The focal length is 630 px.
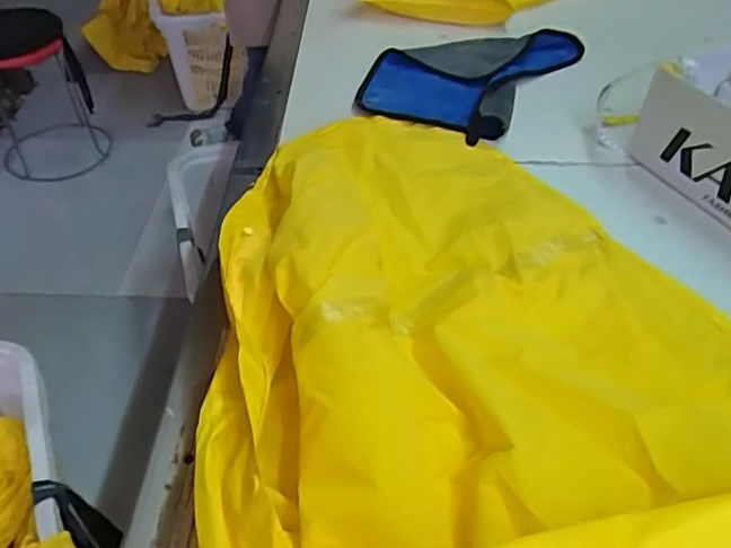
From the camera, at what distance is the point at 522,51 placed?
3.521ft

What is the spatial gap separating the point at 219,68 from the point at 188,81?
17.5 centimetres

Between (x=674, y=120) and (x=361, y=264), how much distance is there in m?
0.472

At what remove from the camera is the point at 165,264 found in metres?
1.938

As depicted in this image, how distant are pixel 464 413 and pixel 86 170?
2.314 metres

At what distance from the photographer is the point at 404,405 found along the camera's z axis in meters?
0.476

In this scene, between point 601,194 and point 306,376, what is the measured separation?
0.551m

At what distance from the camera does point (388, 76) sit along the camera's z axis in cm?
100.7

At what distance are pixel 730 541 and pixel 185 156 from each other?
1588 millimetres

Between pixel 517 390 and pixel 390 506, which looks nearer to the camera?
pixel 390 506

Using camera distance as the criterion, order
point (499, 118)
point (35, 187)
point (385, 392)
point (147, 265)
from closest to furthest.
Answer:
1. point (385, 392)
2. point (499, 118)
3. point (147, 265)
4. point (35, 187)

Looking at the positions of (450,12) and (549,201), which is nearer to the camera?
(549,201)

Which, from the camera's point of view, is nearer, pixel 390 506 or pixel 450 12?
pixel 390 506

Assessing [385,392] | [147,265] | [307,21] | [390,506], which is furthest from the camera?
[147,265]

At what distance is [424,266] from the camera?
0.670 metres

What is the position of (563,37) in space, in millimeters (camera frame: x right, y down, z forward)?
(350, -417, 1113)

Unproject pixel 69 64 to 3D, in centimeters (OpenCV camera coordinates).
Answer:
(-99.5, -70.3, 211.6)

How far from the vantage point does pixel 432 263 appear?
0.674m

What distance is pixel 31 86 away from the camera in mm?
2518

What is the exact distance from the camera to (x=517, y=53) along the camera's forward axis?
107.4 cm

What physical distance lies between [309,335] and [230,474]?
122mm

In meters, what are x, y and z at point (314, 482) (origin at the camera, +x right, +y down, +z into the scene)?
(-0.035, 0.142, 0.430)

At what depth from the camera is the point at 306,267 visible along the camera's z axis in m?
0.529
